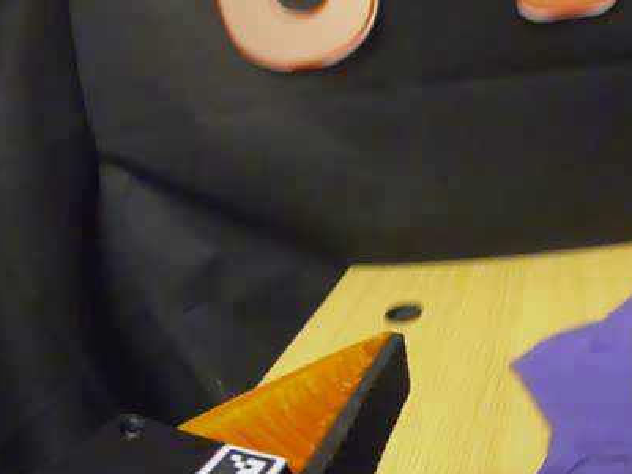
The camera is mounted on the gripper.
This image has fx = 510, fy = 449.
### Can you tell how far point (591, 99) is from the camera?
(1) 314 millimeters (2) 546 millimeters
2

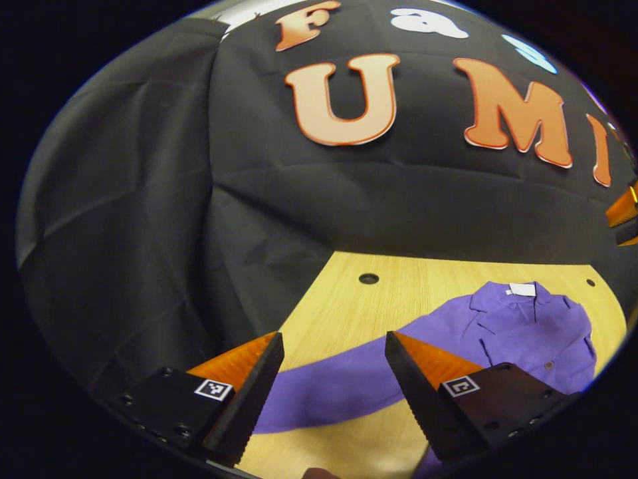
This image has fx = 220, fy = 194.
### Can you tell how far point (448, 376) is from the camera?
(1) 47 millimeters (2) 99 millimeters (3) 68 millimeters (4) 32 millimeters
3

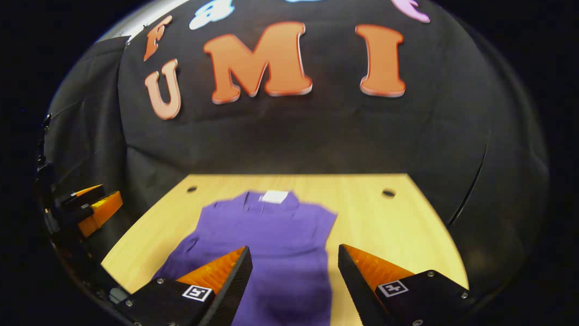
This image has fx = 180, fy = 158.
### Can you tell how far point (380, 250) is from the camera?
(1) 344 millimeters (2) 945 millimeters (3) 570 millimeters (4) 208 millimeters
1

